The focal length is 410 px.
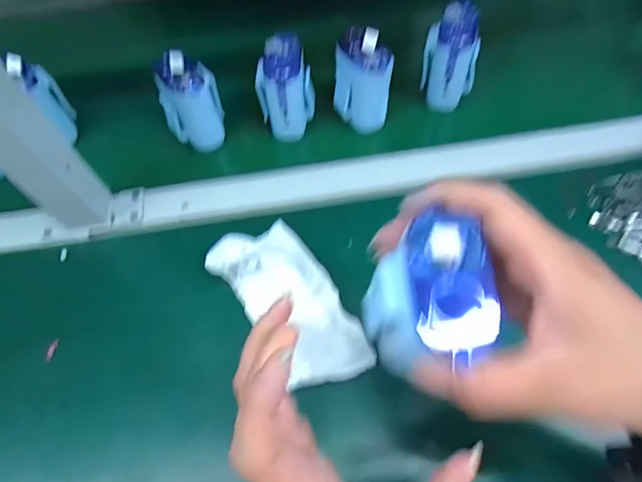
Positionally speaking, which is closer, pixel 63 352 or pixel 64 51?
pixel 63 352

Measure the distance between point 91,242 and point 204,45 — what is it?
0.428 metres

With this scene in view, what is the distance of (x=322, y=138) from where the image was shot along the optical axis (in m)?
0.482

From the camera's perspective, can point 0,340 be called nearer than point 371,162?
Yes

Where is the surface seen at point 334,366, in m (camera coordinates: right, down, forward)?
(0.010, 0.094, 0.304)

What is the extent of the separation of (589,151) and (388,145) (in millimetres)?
224

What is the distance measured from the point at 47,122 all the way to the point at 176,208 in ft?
0.421

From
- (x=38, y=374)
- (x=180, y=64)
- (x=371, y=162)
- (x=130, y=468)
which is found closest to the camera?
(x=130, y=468)

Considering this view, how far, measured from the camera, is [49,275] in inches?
15.02

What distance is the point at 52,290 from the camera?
374 millimetres

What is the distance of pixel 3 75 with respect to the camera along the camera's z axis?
0.941 feet

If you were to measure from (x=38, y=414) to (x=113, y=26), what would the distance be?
53.3 centimetres

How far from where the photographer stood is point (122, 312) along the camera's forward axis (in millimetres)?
366

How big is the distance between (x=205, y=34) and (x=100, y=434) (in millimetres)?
610

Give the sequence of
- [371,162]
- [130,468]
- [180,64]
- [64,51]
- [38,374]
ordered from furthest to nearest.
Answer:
[64,51] > [371,162] > [180,64] > [38,374] > [130,468]

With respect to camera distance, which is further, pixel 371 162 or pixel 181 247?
pixel 371 162

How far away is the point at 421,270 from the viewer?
0.184 m

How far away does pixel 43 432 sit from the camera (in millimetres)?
310

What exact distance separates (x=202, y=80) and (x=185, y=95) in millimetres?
22

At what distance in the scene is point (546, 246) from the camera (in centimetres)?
17.0

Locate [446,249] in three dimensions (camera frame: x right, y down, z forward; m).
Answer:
(0.058, 0.004, 0.187)

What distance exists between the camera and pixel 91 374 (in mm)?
335

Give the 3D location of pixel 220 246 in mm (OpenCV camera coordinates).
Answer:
(-88, 4, 354)
